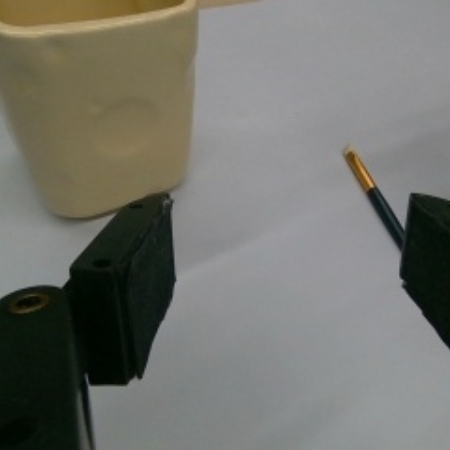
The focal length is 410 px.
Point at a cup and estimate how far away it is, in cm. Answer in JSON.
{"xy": [89, 60], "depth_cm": 14.9}
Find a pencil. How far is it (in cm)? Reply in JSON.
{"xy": [381, 207], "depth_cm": 26.4}
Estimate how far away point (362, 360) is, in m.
0.206
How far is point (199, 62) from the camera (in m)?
0.329
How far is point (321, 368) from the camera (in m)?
0.200
